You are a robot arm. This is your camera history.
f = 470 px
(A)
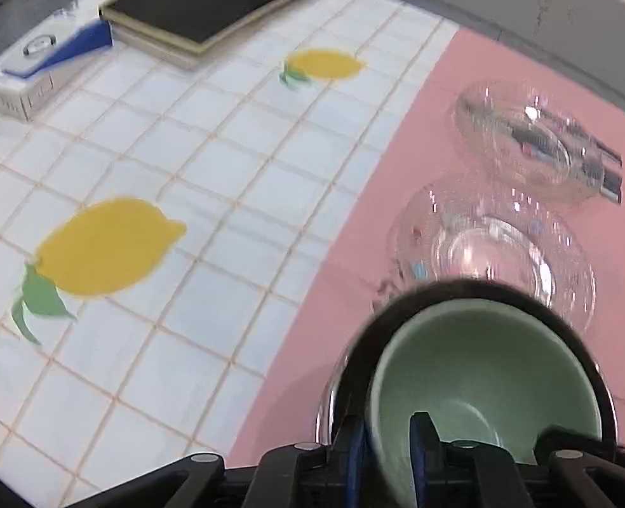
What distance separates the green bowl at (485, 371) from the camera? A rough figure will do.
The camera is 18 cm from the green bowl at (485, 371).
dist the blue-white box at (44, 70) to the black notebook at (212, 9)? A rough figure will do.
It comes to 17 cm.
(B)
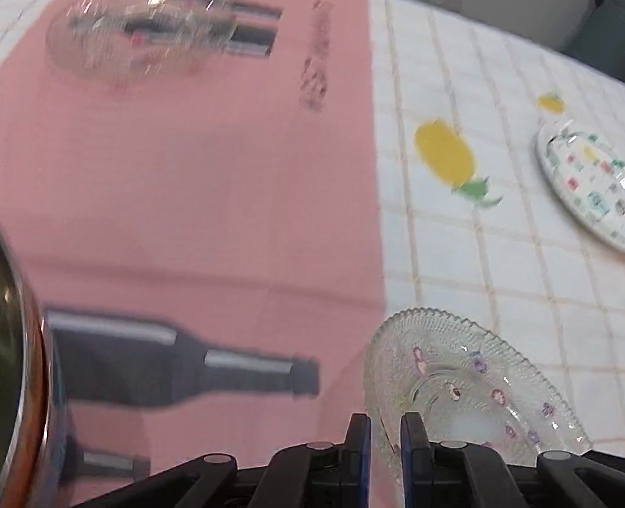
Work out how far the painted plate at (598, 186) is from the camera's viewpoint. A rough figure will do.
Maybe 37 cm.
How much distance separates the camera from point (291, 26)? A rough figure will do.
Maybe 38 cm.
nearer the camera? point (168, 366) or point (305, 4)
Point (168, 366).
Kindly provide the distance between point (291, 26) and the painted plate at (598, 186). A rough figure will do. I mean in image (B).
31 cm
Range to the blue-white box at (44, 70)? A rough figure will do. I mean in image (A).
It's about 34 cm away.
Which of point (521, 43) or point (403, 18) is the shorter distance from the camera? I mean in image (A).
It's point (403, 18).
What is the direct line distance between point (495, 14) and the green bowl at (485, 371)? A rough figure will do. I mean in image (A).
roughly 150 cm
